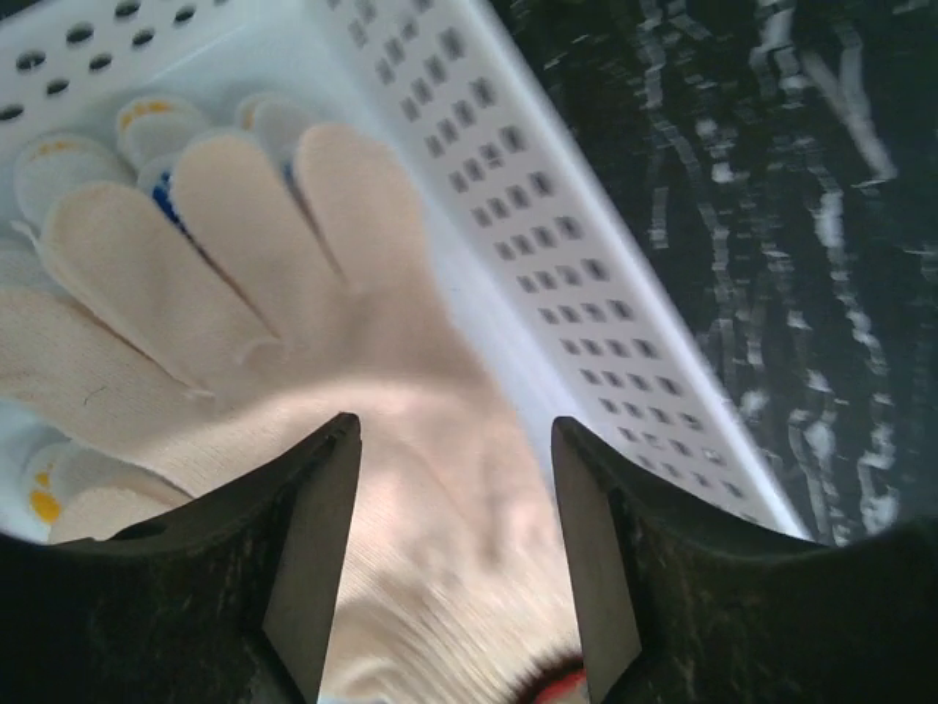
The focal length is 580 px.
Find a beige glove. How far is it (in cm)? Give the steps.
Location: (183, 365)
Endpoints: (57, 538), (479, 366)
Apparent size = sqrt((479 - 57)^2 + (538 - 366)^2) = 456 px
Actual size: about 13.5 cm
Depth = focal length * actual size / apparent size = 580 * 13.5 / 456 = 17.2 cm
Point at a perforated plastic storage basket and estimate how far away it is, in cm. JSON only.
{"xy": [548, 282], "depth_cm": 19.9}
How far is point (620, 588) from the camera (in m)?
0.087
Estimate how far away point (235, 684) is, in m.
0.075
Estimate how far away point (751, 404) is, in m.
0.277
